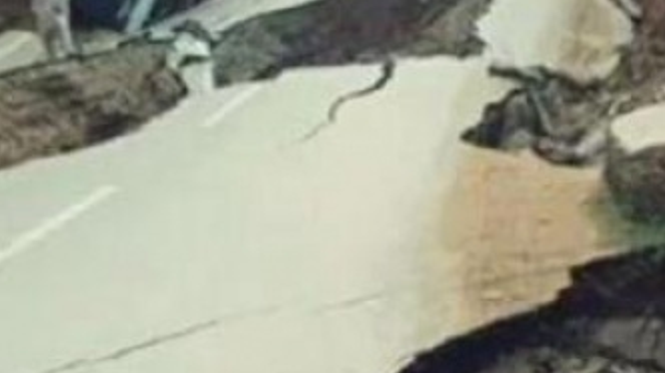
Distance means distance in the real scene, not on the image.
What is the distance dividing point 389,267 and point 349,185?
1904 mm

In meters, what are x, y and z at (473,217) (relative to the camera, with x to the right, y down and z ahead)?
(0.78, 0.17, 8.65)

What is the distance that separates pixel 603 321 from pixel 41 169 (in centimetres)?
451

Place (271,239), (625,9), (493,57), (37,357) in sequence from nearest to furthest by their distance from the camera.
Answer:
(37,357)
(271,239)
(493,57)
(625,9)

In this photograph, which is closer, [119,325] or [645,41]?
[119,325]

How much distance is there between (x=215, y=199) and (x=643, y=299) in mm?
2875

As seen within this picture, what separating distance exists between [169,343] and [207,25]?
37.5 ft

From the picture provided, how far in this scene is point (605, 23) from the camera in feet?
55.1

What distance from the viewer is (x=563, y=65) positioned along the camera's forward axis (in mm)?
13708

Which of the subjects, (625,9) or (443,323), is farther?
(625,9)

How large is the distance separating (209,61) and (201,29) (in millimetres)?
1457

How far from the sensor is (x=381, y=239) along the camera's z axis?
27.0 ft

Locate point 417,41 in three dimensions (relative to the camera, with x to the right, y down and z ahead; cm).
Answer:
(88, -150, 1619)

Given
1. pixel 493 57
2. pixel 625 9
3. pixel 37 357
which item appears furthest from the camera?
pixel 625 9

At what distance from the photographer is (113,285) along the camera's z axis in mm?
7408

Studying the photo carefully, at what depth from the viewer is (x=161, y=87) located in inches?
526

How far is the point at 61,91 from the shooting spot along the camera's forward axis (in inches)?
490

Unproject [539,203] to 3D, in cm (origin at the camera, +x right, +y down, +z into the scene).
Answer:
(117, 10, 885)

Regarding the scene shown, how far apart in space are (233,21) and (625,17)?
4.46m

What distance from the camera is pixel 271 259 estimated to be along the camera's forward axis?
309 inches

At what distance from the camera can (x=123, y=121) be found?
12222 mm

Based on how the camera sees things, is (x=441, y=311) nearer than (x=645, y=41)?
Yes

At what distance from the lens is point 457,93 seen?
12481 millimetres
